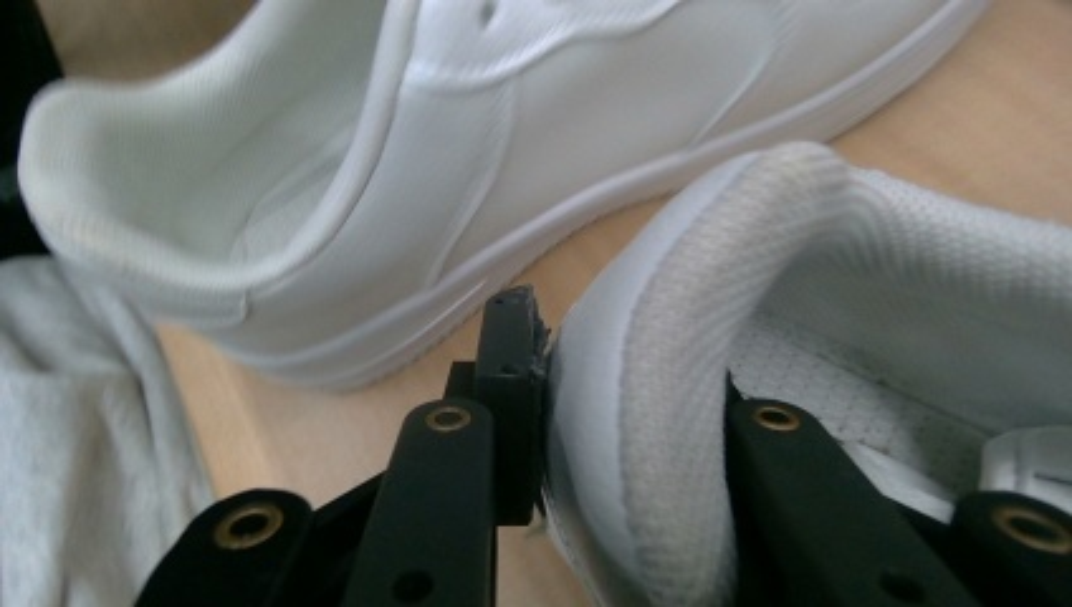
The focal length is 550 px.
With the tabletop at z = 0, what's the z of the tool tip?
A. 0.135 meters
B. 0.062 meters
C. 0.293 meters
B
